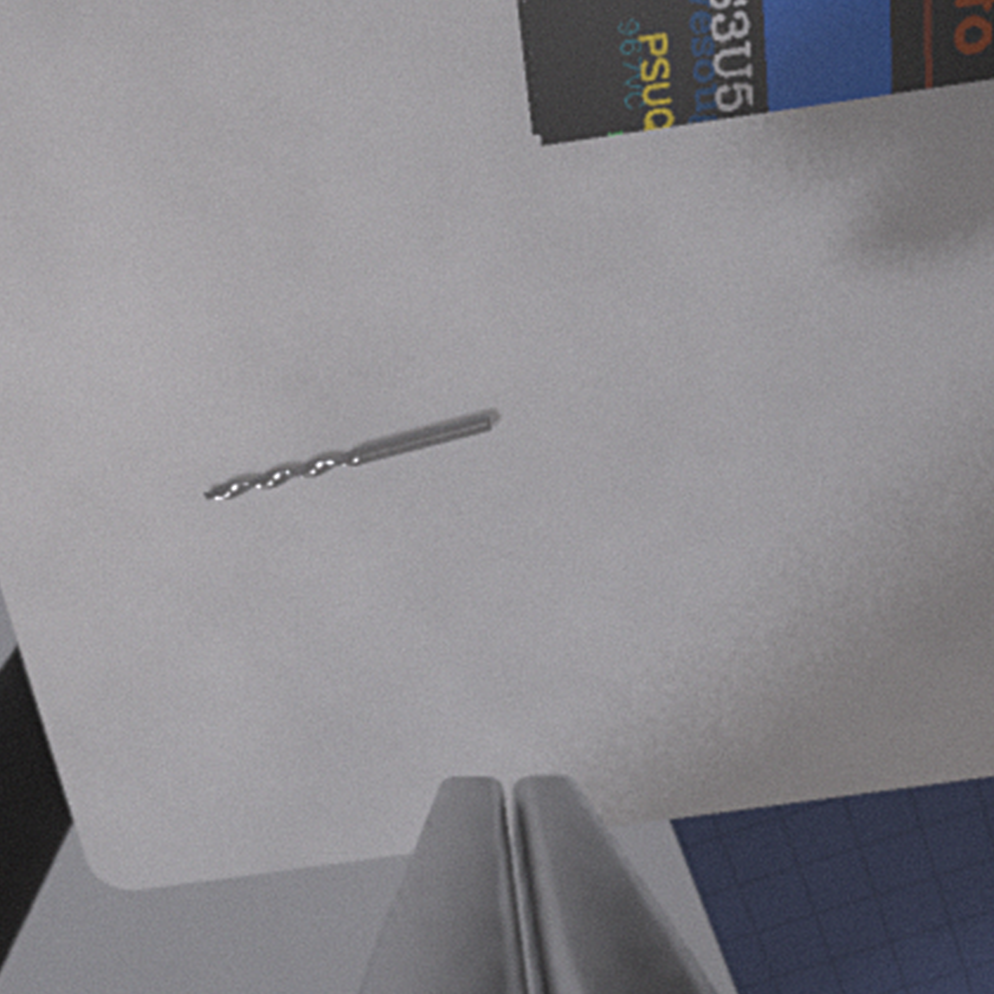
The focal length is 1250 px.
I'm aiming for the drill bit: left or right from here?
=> left
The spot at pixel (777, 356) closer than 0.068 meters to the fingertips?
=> no
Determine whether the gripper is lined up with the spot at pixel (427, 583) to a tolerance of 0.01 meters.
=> no
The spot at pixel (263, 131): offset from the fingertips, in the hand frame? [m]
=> left: 0.037 / up: 0.065 / forward: 0.118
